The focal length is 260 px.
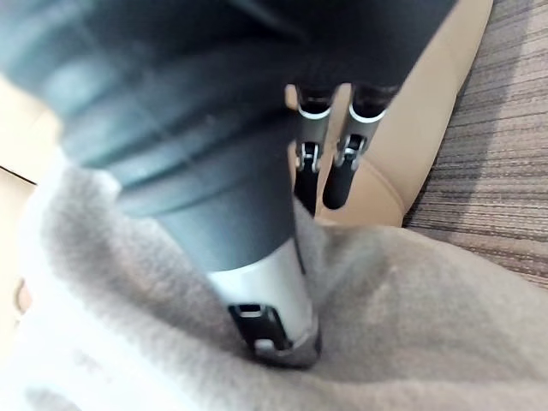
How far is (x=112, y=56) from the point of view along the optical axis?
0.043 metres

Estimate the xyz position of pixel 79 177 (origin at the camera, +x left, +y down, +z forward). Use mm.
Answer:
(61, -12, 83)

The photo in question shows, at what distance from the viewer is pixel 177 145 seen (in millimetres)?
52

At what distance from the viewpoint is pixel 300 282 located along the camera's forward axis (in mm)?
72

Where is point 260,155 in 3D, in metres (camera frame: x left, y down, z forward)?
(0.001, -0.013, 0.054)

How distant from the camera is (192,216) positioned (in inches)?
2.28

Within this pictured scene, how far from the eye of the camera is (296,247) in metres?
0.070

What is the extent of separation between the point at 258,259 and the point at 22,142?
500 millimetres

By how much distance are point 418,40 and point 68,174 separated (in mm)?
108

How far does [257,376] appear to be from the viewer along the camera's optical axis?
0.220 feet

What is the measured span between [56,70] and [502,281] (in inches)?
5.10

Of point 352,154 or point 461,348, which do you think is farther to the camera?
point 352,154

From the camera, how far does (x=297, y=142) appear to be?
4.76 inches

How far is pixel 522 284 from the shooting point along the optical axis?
81 millimetres

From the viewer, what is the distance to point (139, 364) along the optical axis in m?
0.064

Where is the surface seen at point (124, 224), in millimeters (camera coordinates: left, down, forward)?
(46, 3, 84)

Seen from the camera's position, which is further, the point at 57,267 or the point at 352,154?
the point at 352,154

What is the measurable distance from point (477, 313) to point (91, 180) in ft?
0.425

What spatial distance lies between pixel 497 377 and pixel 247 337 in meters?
0.066

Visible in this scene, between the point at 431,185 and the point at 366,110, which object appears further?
the point at 431,185

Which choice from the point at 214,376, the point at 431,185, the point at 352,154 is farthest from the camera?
the point at 431,185

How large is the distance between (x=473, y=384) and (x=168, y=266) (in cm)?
9.0

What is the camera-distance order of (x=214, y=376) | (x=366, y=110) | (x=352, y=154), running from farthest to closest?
(x=352, y=154), (x=366, y=110), (x=214, y=376)
